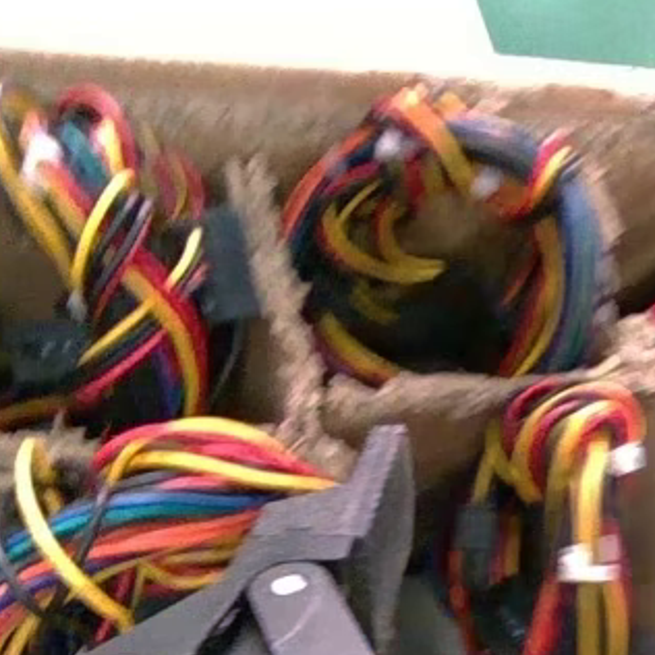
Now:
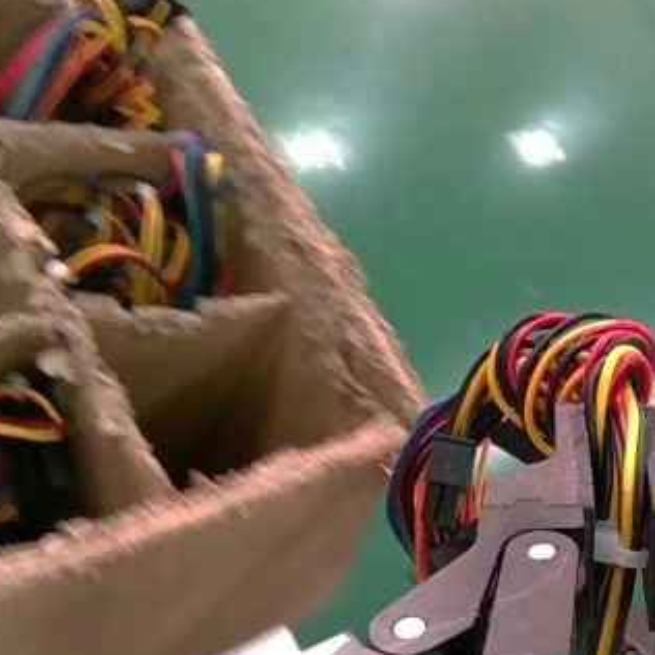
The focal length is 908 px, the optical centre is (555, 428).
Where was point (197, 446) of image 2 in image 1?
out of view
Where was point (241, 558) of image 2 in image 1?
out of view
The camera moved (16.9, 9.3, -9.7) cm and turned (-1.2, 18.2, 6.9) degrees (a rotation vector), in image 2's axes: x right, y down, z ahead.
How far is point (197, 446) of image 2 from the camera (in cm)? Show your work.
Match in image 1: out of view, so can't triangulate
Depth ≈ 43.0 cm
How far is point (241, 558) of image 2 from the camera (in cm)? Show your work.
Match in image 1: out of view, so can't triangulate
Depth ≈ 33.3 cm
